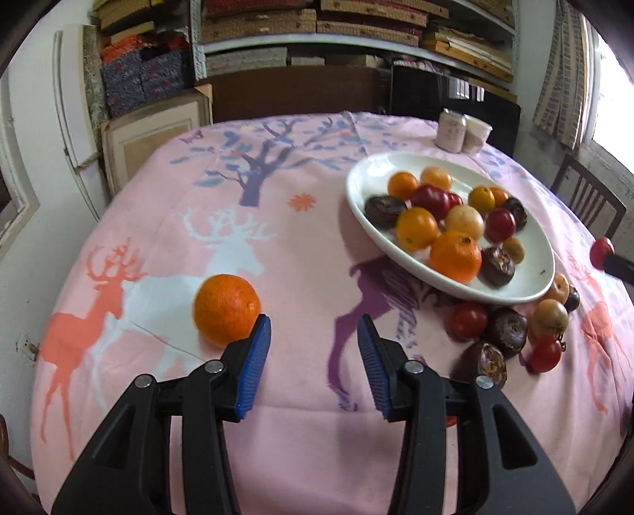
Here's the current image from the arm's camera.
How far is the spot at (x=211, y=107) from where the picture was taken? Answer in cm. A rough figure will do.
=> 92
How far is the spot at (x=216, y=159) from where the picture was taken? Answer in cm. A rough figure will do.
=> 37
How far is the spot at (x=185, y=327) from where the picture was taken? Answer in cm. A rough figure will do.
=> 16
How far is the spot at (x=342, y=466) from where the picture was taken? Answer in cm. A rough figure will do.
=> 10
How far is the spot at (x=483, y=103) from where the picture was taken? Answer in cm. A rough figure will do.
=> 91
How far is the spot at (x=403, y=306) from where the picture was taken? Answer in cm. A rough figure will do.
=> 17
